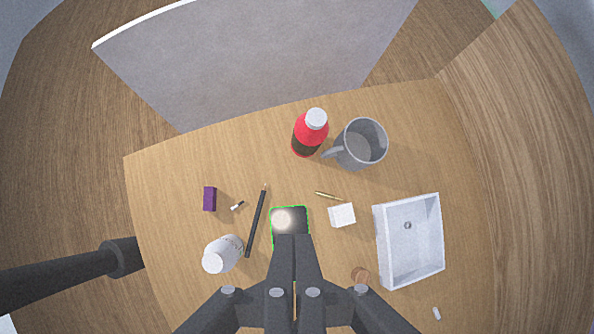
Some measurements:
Prompt: Relative to the gripper, is the cube at (342, 214) on the left?
A: No B: Yes
Response: A

Prompt: Break down the path from the hand to the bottle at (223, 253) into its three gripper-frame parts.
A: left: 0.10 m / down: 0.11 m / forward: 0.16 m B: right: 0.10 m / down: 0.11 m / forward: 0.16 m C: left: 0.10 m / up: 0.11 m / forward: 0.16 m D: right: 0.10 m / up: 0.11 m / forward: 0.16 m
Response: A

Prompt: hand lined up w/ the bottle at (309, 132) to within 0.026 m?
A: Yes B: No
Response: B

Prompt: How far off is the mug from the hand's fingertips?
A: 0.37 m B: 0.20 m C: 0.10 m D: 0.71 m
Response: A

Prompt: Need to know: does aligning with the block at (210, 199) require a leftward move of the jaws?
A: Yes B: No
Response: A

Prompt: How far left/right, up/down and in/out from the fingertips is the point at (366, 145)?
A: right: 0.15 m / up: 0.02 m / forward: 0.35 m B: right: 0.15 m / down: 0.02 m / forward: 0.35 m C: left: 0.15 m / up: 0.02 m / forward: 0.35 m D: left: 0.15 m / down: 0.02 m / forward: 0.35 m
Response: A

Prompt: Would the gripper have to move left or right to meet the pencil?
A: right B: left
Response: B

Prompt: Check whether the end effector's approach axis comes within 0.05 m of the plug at (327, 195).
A: Yes B: No
Response: B

